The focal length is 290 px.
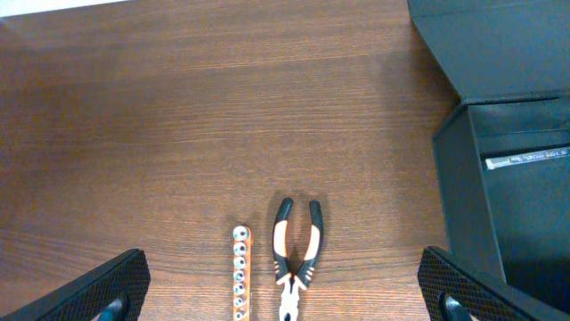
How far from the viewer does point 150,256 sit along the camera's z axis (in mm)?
339

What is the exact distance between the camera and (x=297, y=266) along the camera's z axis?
1.027ft

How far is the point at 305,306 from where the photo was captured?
0.986 feet

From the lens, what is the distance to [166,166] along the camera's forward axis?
36.9cm

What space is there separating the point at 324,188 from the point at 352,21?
9.19 inches

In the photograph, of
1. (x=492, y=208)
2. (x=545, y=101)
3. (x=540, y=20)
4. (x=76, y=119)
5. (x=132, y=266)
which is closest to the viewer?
(x=132, y=266)

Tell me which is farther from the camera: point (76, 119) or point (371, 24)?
point (76, 119)

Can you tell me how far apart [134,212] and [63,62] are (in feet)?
0.933

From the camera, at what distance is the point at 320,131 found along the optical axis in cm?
35.4

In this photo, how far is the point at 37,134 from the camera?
41.4 centimetres

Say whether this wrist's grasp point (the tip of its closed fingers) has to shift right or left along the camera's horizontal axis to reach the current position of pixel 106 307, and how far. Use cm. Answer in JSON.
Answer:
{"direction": "left", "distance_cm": 4.5}

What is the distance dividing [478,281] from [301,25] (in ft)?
1.310

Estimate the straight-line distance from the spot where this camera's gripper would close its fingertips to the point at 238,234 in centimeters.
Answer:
22.6

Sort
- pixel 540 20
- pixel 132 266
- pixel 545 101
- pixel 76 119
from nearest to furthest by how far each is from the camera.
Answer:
pixel 132 266, pixel 545 101, pixel 540 20, pixel 76 119

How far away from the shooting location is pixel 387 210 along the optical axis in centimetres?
31.6

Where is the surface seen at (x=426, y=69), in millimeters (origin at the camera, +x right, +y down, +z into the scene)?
(175, -114, 357)

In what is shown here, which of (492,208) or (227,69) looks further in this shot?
(227,69)

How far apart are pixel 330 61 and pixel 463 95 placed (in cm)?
17.5

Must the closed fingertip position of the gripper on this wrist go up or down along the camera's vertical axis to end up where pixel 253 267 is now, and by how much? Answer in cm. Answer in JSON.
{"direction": "down", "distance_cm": 8.4}

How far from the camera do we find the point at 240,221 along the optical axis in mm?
336

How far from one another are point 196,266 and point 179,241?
0.119ft

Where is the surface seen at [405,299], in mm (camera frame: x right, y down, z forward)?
(121, 139, 289)

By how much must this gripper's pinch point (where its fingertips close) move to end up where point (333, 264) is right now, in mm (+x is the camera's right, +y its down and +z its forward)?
(53, 77, 213)

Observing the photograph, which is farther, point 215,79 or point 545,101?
point 215,79

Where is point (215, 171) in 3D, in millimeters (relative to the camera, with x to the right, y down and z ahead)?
(-87, 13, 358)

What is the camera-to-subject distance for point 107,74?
16.82 inches

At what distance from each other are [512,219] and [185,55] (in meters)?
0.450
